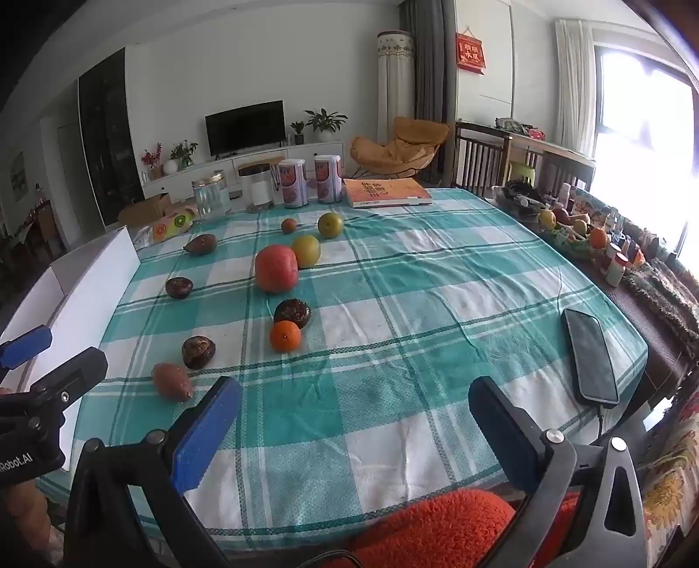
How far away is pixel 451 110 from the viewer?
192.3 centimetres

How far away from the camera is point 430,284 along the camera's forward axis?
382 mm

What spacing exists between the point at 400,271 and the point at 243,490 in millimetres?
354

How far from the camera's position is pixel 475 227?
533 mm

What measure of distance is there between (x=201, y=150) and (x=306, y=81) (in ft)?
4.451

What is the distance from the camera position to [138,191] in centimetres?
219.4

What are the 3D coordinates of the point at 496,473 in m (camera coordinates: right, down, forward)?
(0.124, 0.151, 0.174)

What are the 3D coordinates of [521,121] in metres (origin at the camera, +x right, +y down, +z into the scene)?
(1.833, -1.950, 2.006)

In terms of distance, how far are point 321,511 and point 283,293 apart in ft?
0.929

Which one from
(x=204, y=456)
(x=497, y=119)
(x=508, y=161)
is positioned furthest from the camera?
(x=497, y=119)

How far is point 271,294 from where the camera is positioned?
1.223ft

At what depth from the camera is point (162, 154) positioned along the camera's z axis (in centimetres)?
214.9

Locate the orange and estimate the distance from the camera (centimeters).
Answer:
(285,335), 28.0 centimeters

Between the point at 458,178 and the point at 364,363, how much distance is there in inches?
96.17

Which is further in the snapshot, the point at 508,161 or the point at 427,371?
the point at 508,161

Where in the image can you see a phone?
[590,354]

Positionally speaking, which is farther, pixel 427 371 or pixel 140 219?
pixel 140 219

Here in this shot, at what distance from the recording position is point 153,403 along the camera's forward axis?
22.8cm

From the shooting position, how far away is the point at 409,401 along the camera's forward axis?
241mm
